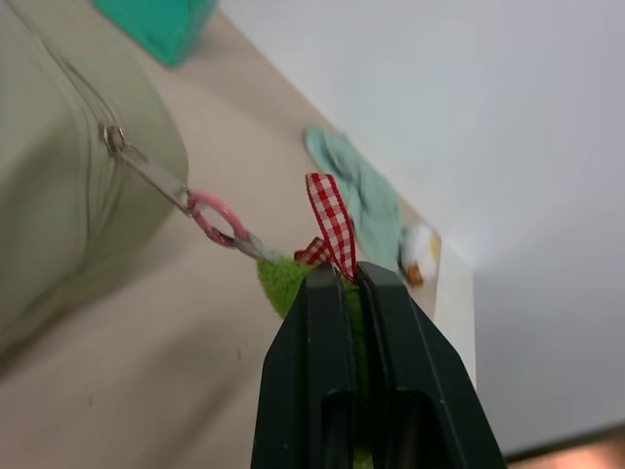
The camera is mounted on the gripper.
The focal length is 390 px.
Operator: Pixel (x=275, y=351) nearer to the lens than pixel (x=48, y=43)? Reply YES or NO.
Robot: YES
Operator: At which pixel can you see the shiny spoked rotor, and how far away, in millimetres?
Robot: shiny spoked rotor not found
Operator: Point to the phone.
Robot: no phone visible
Operator: how far away is pixel (x=426, y=209) from the camera in this shot
A rough figure will do.
Robot: 698 mm
